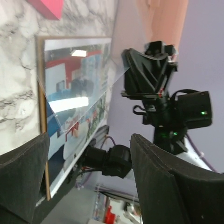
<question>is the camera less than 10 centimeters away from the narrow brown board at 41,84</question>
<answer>No.</answer>
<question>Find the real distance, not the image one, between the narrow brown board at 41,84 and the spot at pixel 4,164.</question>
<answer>204 millimeters.</answer>
